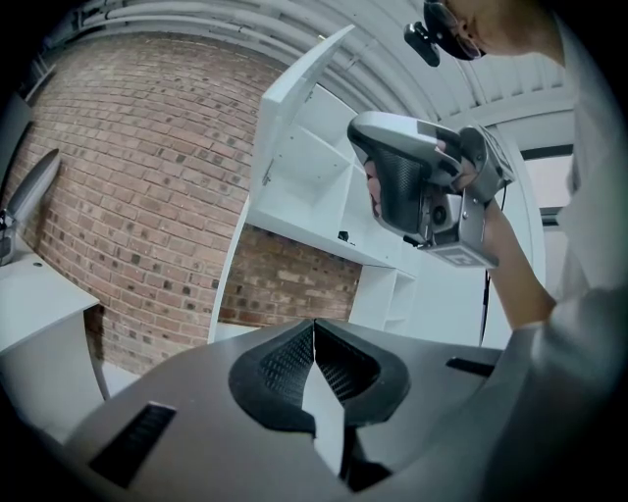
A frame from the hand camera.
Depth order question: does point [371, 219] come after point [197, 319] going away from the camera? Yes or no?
yes
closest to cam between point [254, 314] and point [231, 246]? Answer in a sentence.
Of point [254, 314] and point [231, 246], the camera is closer to point [231, 246].
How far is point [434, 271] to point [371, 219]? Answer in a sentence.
As the crow flies, point [434, 271] to point [371, 219] is 28.4 in.
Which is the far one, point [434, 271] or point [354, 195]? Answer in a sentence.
For point [434, 271] versus point [354, 195], the deeper object is point [434, 271].
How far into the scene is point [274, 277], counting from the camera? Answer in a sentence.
Relative to the camera, point [274, 277] sits at a depth of 27.3 in.
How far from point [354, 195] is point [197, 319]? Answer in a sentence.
Point [197, 319] and point [354, 195] are 38.0 in apart.
